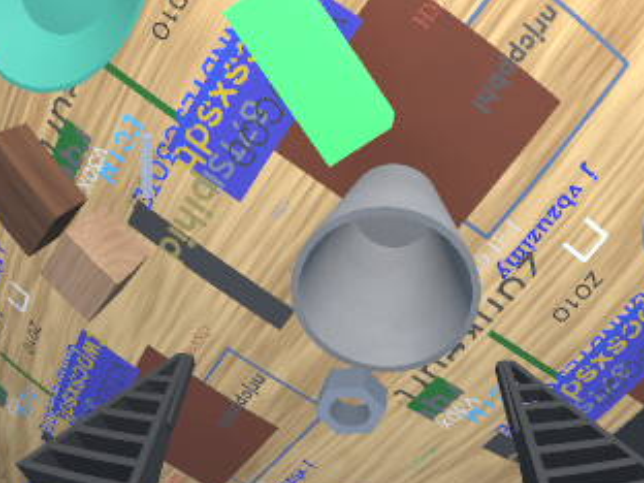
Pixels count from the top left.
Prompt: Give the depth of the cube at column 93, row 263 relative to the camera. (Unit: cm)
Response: 26 cm

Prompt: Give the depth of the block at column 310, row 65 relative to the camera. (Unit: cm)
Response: 20 cm

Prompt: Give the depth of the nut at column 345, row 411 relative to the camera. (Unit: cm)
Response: 31 cm

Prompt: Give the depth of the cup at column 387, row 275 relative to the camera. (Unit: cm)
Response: 25 cm

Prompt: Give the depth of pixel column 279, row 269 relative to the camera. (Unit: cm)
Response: 29 cm

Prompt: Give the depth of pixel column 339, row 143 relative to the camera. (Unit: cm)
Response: 21 cm

